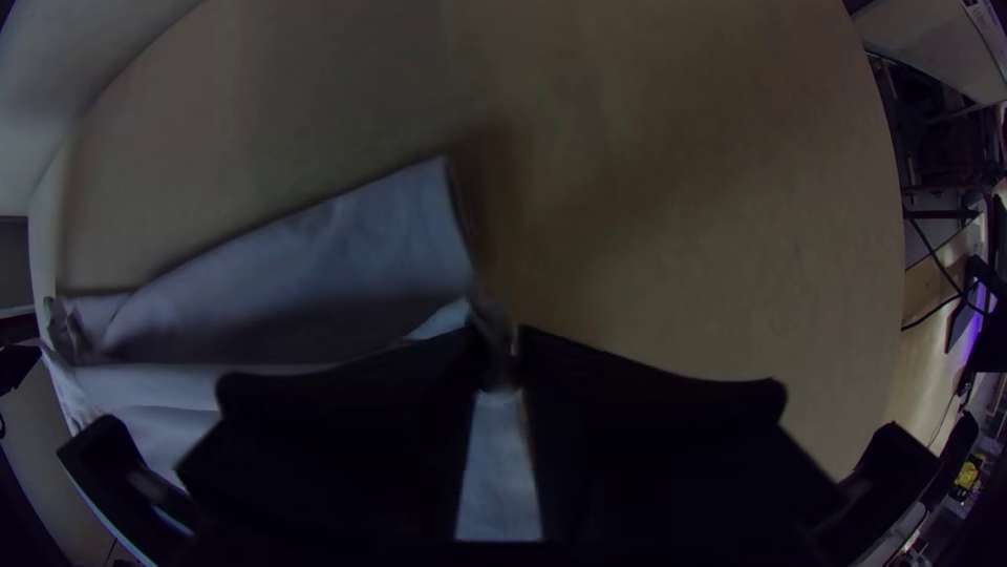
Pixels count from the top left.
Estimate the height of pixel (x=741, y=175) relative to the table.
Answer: 0.0 cm
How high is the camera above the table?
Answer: 14.6 cm
